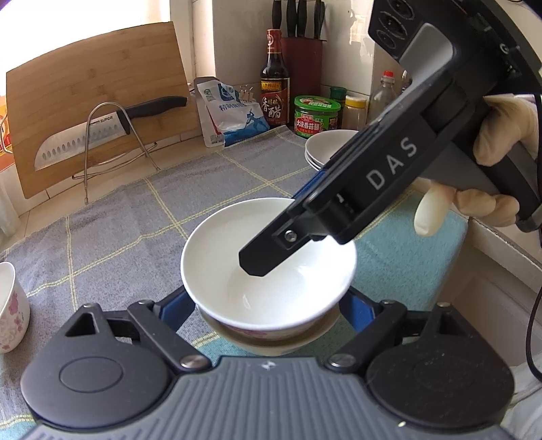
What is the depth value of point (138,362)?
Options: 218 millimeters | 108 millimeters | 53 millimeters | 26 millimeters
53 millimeters
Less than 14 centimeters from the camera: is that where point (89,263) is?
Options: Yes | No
No
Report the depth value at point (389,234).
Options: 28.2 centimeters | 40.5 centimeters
28.2 centimeters
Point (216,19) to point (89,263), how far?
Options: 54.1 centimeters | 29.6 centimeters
54.1 centimeters
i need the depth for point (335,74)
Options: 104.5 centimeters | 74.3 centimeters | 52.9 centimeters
52.9 centimeters
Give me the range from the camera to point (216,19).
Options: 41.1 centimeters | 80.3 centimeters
41.1 centimeters
